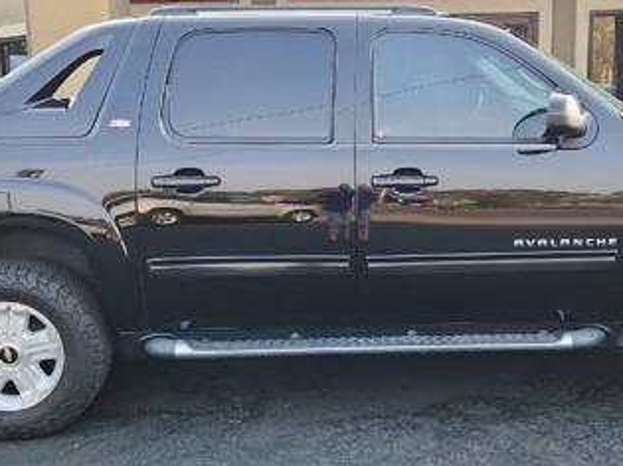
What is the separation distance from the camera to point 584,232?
4.41m

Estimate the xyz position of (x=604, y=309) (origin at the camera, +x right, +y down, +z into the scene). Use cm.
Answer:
(137, 36, 455)

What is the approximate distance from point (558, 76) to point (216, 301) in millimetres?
1879

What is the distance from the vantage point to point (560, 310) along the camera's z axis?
4.57m

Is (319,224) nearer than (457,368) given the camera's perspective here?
Yes

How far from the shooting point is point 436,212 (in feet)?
14.4

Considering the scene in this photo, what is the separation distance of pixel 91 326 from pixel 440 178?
5.57ft

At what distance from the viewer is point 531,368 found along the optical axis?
5365mm

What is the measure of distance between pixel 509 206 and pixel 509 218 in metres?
0.05

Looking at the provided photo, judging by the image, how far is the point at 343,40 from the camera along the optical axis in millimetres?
4573

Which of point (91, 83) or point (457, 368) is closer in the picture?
point (91, 83)

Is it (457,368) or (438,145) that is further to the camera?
(457,368)

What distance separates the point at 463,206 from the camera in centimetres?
438

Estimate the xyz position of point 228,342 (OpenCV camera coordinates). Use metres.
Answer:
(-0.38, 0.51, 4.54)

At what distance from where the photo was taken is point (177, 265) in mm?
4431

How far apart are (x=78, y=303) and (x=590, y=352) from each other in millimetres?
2963

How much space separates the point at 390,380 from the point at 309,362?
22.5 inches

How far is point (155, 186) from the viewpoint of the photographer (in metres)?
4.38

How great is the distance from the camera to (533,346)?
14.7ft

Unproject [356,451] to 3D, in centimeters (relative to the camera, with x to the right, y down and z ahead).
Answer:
(20, 95, 427)

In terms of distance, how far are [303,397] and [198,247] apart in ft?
3.50
